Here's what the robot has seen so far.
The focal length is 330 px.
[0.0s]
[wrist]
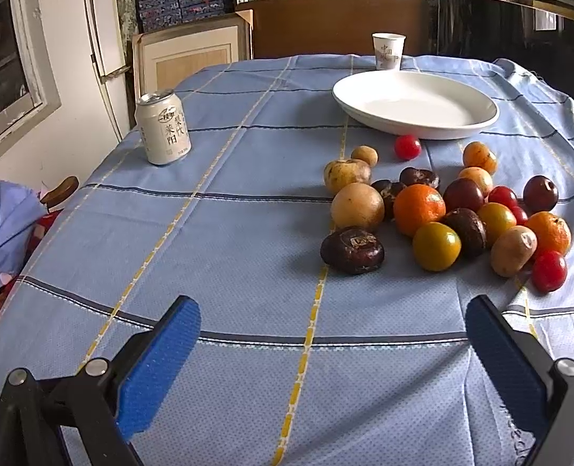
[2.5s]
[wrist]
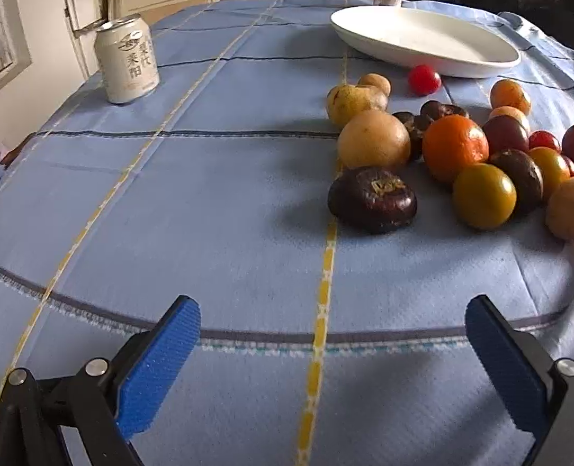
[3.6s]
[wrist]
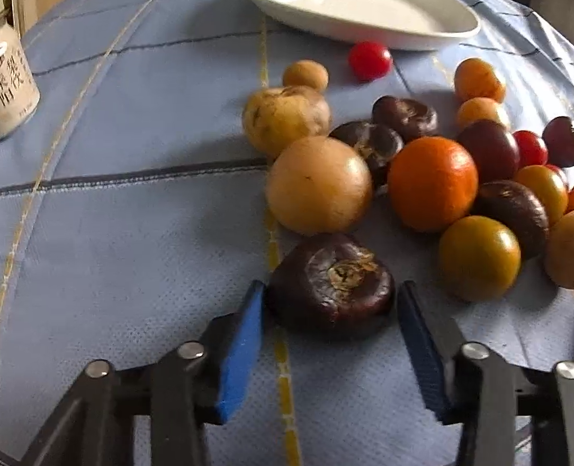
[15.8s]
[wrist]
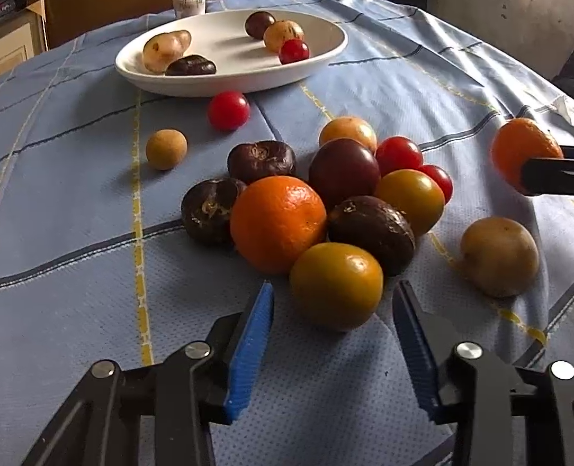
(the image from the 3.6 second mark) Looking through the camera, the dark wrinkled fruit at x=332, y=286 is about 11 cm away.
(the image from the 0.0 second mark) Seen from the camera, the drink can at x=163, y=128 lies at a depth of 38 cm.
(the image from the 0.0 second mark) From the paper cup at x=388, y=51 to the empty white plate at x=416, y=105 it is 22 cm.
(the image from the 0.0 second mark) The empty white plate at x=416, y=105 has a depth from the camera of 47 cm.
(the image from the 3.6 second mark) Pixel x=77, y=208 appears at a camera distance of 16 cm.
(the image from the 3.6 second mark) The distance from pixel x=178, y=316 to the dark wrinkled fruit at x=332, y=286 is 6 cm.
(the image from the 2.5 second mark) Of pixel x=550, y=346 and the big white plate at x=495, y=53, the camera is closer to pixel x=550, y=346.
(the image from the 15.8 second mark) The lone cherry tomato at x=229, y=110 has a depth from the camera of 22 cm.
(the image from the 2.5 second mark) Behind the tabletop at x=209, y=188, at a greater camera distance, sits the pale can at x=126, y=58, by 7 cm.
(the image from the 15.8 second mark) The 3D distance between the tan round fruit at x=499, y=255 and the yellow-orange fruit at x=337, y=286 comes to 8 cm.
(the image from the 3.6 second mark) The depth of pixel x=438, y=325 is 9 cm.
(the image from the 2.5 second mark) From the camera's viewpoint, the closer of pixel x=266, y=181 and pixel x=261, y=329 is pixel x=261, y=329.
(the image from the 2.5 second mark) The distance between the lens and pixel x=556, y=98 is 28 cm.
